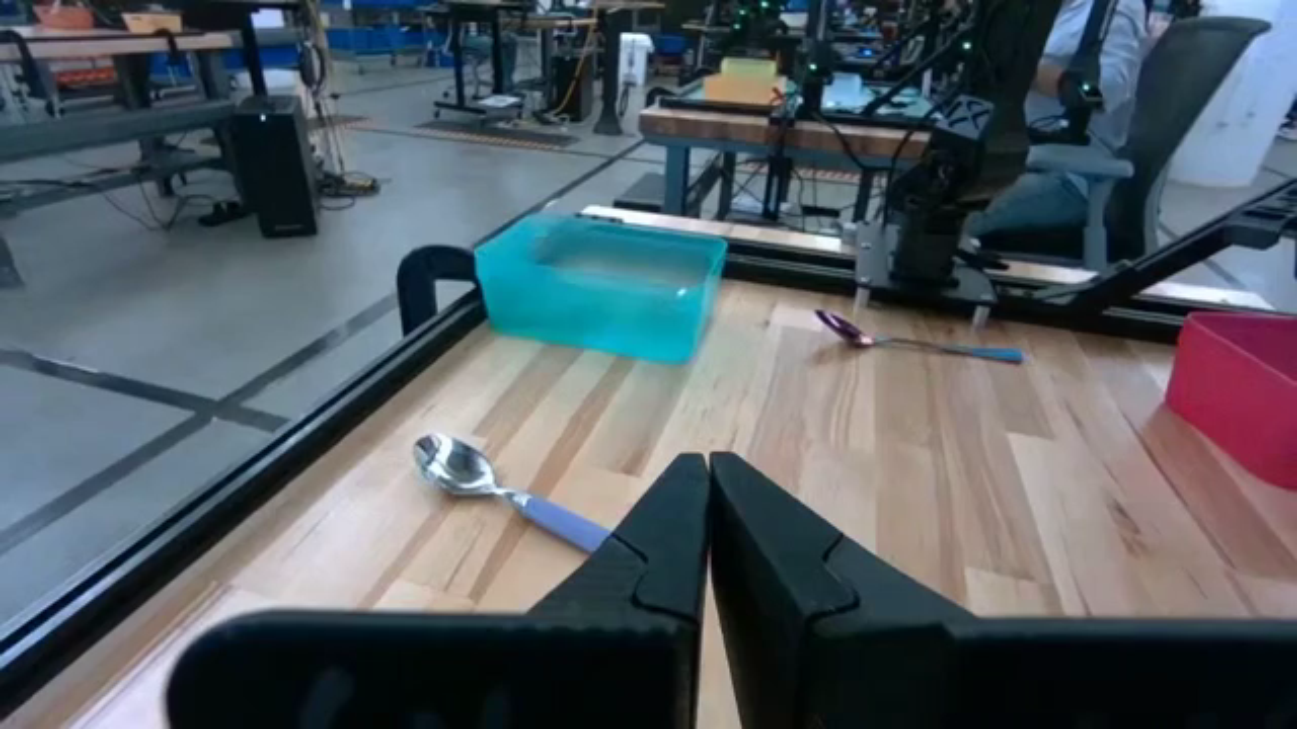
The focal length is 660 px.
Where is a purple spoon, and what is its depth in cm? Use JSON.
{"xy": [994, 353], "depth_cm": 54.8}
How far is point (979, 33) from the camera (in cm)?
53.6
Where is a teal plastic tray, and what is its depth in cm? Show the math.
Pixel: (596, 284)
Edges: (477, 268), (711, 302)
Apparent span = sqrt((711 - 477)**2 + (302 - 268)**2) = 236 px
Physical span ~ 18.6 cm
Depth = focal length * physical span / apparent span = 660 * 18.6 / 236 = 52.0 cm
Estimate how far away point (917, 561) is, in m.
0.340
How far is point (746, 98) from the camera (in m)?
1.715
